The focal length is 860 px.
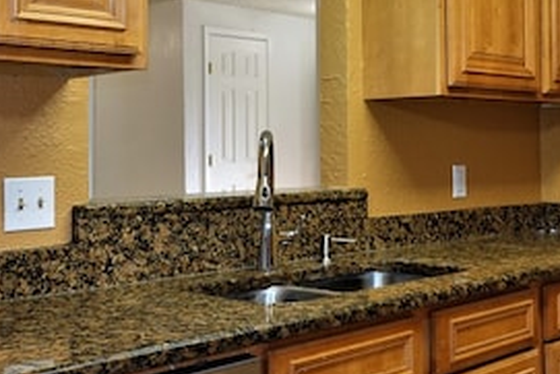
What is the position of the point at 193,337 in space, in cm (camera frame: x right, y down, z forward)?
(-14, 25, 150)

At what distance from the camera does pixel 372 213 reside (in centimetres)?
268

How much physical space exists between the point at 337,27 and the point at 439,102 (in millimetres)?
483

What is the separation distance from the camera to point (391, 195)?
2.75 metres

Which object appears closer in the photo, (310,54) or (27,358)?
(27,358)

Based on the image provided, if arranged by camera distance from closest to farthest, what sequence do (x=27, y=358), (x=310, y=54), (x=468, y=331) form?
(x=27, y=358), (x=468, y=331), (x=310, y=54)

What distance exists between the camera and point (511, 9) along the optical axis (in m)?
2.59

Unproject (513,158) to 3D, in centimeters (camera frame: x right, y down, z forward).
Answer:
(89, -11, 323)

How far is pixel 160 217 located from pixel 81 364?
801 mm

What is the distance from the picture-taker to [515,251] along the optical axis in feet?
8.60

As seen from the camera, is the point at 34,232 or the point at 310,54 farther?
the point at 310,54

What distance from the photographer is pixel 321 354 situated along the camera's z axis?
171 centimetres

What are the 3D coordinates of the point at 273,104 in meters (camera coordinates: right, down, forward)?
(-0.04, -0.62, 6.43)

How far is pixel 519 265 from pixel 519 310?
14 cm

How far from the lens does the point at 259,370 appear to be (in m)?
1.60

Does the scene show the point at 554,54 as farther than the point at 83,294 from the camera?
Yes

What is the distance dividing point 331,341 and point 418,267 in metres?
0.73

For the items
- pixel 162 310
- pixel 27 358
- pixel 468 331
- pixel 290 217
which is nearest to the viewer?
pixel 27 358

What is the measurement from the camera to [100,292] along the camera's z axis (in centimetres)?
198

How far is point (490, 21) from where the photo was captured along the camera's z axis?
2522 millimetres

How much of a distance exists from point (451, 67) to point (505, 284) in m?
0.67

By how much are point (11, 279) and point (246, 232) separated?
64 cm

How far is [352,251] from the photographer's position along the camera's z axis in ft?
8.56
